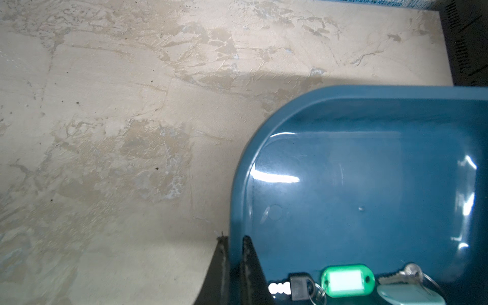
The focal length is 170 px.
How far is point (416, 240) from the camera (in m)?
0.145
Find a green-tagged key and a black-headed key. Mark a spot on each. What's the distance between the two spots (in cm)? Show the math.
Green-tagged key: at (347, 281), depth ≈ 13.6 cm
Black-headed key: at (298, 286), depth ≈ 13.3 cm
Difference in the image plane ≈ 4.0 cm
Depth difference = 13.6 − 13.3 = 0.3 cm
Straight-line distance = √(difference in the image plane² + depth difference²) = √(4.0² + 0.3²) = 4.0 cm
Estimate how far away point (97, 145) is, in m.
0.173
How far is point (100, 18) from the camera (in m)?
0.226
